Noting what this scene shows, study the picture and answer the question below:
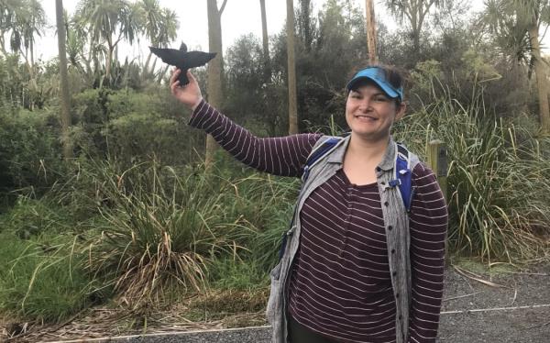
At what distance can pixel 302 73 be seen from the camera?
38.0 feet

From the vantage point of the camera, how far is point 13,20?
3008cm

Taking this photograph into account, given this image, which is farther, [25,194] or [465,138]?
[25,194]

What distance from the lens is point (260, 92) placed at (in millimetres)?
11664

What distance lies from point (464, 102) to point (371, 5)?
2.46 metres

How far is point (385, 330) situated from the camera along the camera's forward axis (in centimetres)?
156

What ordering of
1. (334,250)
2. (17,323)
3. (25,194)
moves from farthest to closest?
(25,194), (17,323), (334,250)

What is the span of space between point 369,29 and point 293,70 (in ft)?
5.83

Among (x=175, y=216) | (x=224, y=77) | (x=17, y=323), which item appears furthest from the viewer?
(x=224, y=77)

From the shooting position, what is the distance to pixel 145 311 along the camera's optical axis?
387 centimetres

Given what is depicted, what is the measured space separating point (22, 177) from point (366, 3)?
6.65 m

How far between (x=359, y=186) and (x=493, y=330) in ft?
8.41

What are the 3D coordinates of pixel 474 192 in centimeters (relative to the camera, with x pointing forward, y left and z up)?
(523, -212, -22)

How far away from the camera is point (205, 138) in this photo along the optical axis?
31.7 ft

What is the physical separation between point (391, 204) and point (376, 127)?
251mm

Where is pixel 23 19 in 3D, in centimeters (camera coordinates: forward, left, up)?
(2995, 1535, 925)

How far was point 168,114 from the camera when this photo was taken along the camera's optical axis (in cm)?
1070

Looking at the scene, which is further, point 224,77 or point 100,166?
point 224,77

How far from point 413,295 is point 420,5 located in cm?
1540

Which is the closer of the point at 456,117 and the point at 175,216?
the point at 175,216

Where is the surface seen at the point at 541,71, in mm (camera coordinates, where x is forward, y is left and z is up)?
(13359, -7243, 2705)

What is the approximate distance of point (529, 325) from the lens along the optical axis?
11.7 ft

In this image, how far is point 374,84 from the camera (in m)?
1.53
